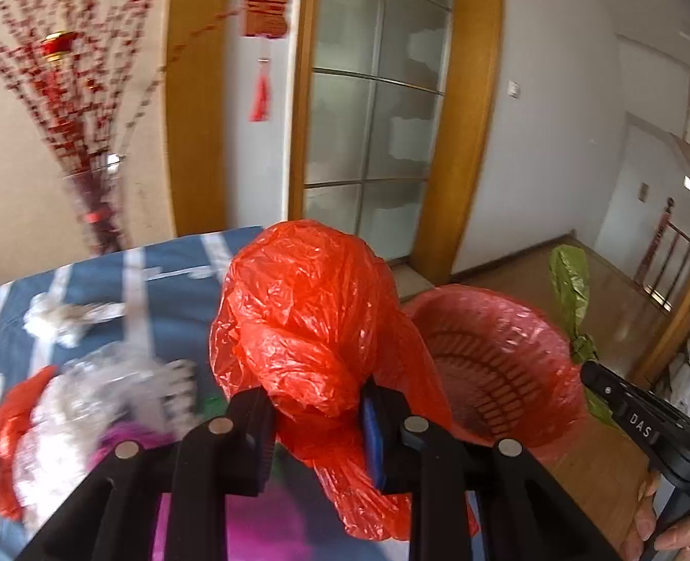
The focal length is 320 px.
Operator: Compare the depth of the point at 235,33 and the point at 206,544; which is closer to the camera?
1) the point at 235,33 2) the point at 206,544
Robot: 2
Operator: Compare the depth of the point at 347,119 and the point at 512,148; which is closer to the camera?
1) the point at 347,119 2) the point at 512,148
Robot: 1
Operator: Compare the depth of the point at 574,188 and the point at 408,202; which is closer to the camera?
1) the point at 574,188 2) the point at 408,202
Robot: 2
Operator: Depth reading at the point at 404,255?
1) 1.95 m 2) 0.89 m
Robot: 1
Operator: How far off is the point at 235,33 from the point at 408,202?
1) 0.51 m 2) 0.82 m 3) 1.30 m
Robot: 3
